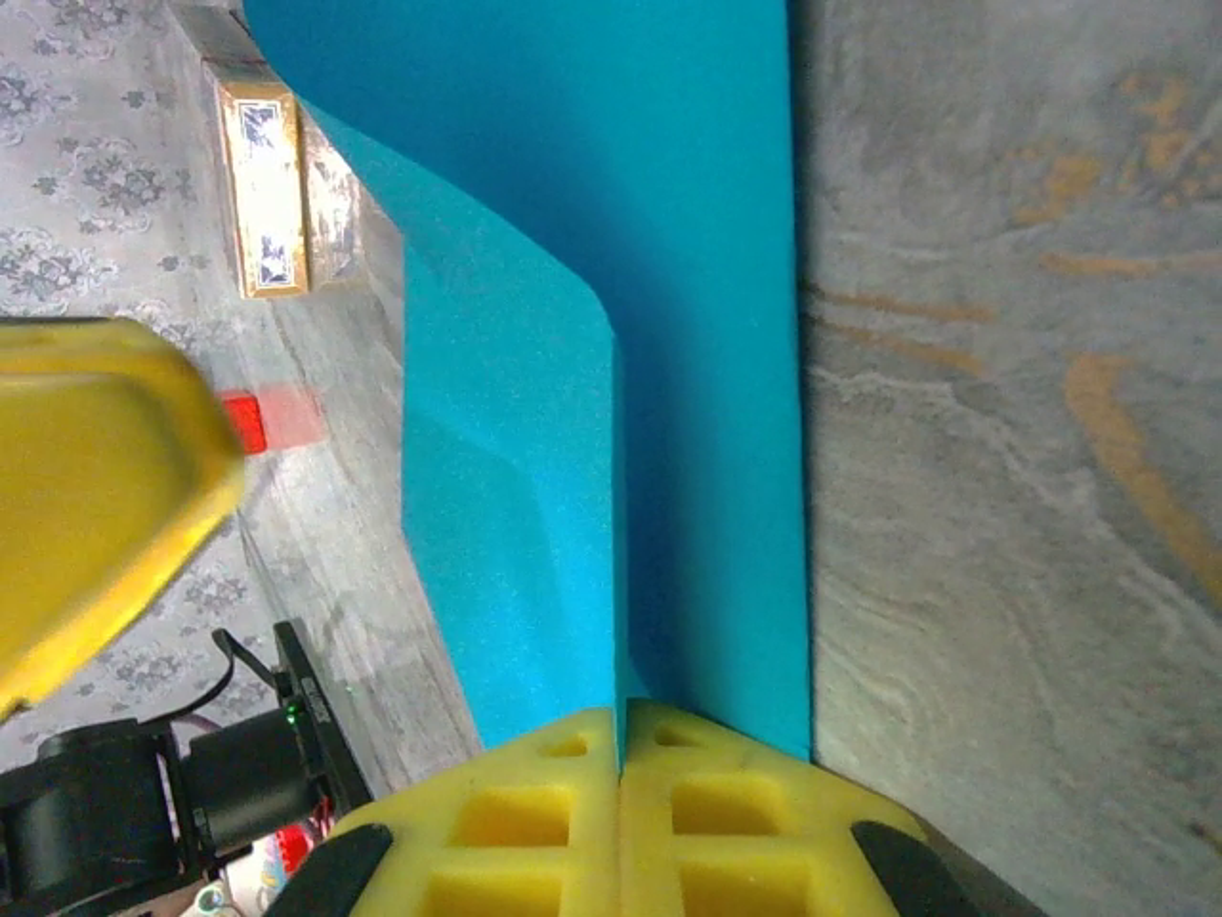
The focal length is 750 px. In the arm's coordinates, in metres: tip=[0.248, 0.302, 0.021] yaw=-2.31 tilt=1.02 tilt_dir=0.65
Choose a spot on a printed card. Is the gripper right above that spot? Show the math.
Printed card: pixel (258, 182)
Where the gripper would land: (670, 721)
Error right in the picture ≈ -0.159 m
Error up in the picture ≈ 0.077 m
Picture right, in the arm's axes = (cos(yaw), sin(yaw)) = (cos(-2.31), sin(-2.31)) = (-0.674, -0.739)
Picture up, in the arm's axes = (-sin(yaw), cos(yaw)) = (0.739, -0.674)
Move = error right · picture right + error up · picture up = -0.159 · (-0.674, -0.739) + 0.077 · (0.739, -0.674) = (0.164, 0.066) m
Goal = tip + move = (0.248, 0.302) + (0.164, 0.066) = (0.412, 0.368) m
Length of the move = √(0.164² + 0.066²) = 0.177 m
Lined up (within 0.02 m)? 0.177 ≥ 0.02, so no
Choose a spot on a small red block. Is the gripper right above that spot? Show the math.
Small red block: pixel (258, 421)
Where the gripper would land: (670, 721)
Error right in the picture ≈ -0.345 m
Error up in the picture ≈ -0.026 m, ignoring height (the point only appears above the landing spot because of the viewpoint)
Picture right, in the arm's axes = (cos(yaw), sin(yaw)) = (cos(-2.31), sin(-2.31)) = (-0.674, -0.739)
Picture up, in the arm's axes = (-sin(yaw), cos(yaw)) = (0.739, -0.674)
Move = error right · picture right + error up · picture up = -0.345 · (-0.674, -0.739) + (-0.026) · (0.739, -0.674) = (0.213, 0.272) m
Goal = tip + move = (0.248, 0.302) + (0.213, 0.272) = (0.461, 0.574) m
Length of the move = √(0.213² + 0.272²) = 0.345 m
Lined up (within 0.02 m)? 0.345 ≥ 0.02, so no
